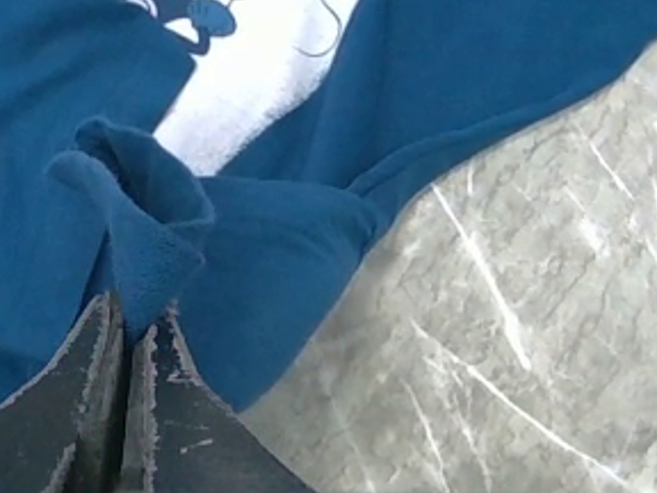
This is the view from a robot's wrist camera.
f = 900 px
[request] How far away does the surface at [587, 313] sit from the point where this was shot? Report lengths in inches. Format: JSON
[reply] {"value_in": 15.3}
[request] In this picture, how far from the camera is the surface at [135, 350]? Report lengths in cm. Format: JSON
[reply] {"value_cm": 12.0}
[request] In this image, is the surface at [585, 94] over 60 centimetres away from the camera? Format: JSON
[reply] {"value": false}
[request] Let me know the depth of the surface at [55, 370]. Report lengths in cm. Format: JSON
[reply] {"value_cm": 10.6}
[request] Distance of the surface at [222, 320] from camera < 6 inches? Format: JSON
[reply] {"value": false}
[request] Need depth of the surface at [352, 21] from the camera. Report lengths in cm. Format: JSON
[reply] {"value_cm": 41.6}
